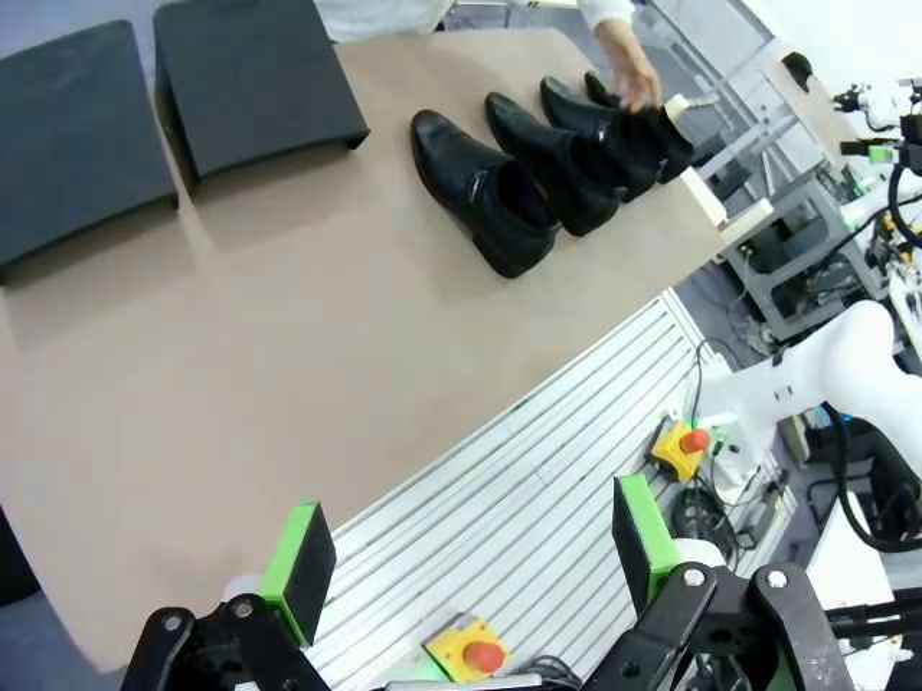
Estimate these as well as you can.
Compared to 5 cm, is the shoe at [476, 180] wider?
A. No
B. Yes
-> B
